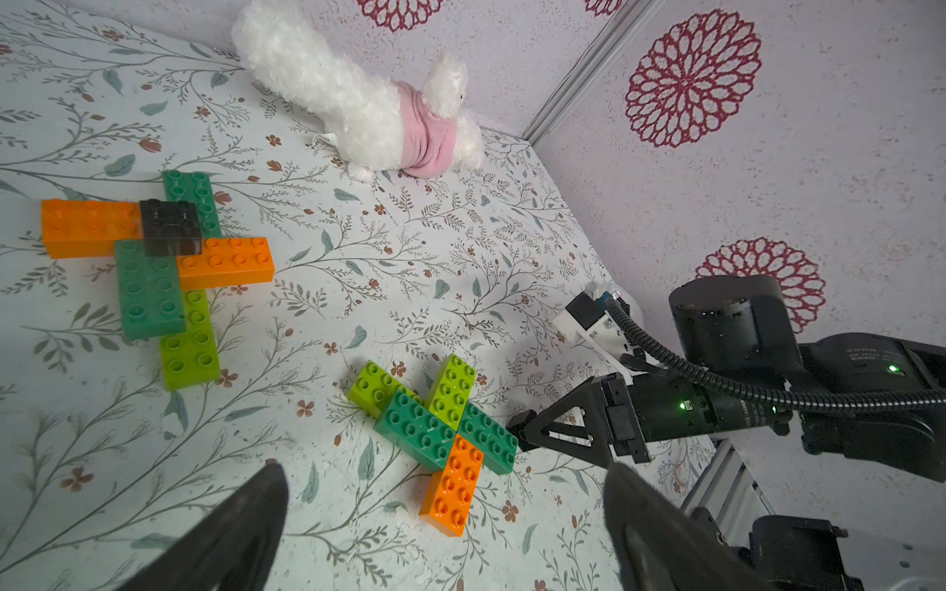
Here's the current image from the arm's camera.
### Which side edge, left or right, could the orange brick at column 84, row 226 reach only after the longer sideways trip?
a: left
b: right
b

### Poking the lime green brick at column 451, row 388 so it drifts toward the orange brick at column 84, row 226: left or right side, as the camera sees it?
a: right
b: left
a

